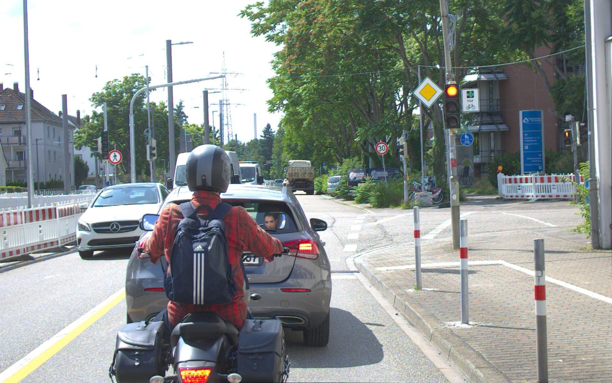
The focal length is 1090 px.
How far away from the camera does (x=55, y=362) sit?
366 inches

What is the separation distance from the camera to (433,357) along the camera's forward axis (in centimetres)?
931

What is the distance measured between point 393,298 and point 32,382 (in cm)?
678

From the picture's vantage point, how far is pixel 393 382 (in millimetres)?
8035

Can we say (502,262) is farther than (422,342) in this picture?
Yes

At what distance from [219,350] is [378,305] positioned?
7879 mm

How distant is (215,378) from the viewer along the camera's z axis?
500cm

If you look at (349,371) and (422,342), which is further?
(422,342)

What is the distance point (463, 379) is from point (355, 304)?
4.93m

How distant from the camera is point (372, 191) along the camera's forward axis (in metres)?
60.9

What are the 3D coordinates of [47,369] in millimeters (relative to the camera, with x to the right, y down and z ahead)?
(-1995, 1408, 8510)

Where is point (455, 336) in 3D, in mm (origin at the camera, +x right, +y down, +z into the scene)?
(1361, 1321, 9779)

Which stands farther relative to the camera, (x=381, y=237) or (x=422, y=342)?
(x=381, y=237)

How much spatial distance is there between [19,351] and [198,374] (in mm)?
5028

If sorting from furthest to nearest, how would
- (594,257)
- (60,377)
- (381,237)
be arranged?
(381,237), (594,257), (60,377)

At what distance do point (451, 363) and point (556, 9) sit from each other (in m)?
41.6

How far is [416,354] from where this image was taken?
946 cm

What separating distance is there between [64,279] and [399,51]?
49263mm

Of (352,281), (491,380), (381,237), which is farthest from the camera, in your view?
(381,237)

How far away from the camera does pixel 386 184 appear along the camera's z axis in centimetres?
6068

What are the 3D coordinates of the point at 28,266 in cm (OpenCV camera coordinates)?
(-526, 150, 2087)

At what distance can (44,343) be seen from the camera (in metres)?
10.0

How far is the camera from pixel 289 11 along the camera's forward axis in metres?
75.1
